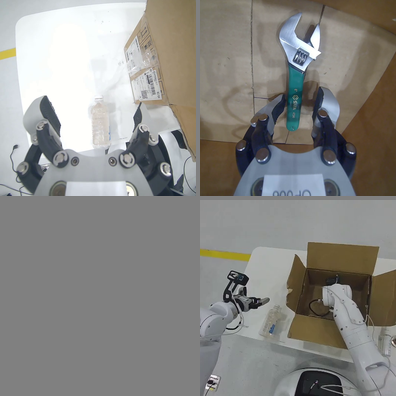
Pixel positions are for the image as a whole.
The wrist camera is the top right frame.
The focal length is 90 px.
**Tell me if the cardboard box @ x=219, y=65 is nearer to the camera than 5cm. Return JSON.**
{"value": false}

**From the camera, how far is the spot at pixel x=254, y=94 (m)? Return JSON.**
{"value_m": 0.118}

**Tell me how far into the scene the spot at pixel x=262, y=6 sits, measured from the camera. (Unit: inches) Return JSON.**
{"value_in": 2.7}

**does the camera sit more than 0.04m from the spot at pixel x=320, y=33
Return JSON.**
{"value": true}

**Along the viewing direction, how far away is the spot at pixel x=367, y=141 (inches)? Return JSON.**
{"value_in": 5.5}

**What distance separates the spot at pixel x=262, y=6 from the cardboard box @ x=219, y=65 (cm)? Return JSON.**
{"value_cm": 7.6}

